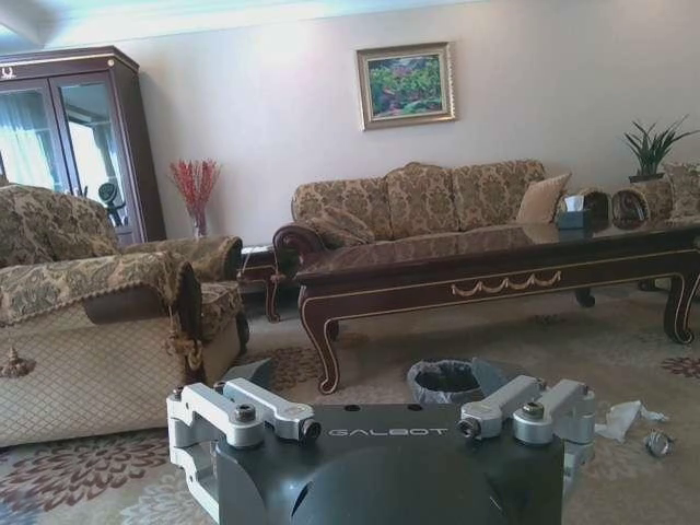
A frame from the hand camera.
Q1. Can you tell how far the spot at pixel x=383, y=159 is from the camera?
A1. about 374.5 centimetres

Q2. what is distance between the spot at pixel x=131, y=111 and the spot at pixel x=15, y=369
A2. about 260.9 centimetres

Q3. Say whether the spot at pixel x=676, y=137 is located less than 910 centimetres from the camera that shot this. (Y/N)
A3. Y

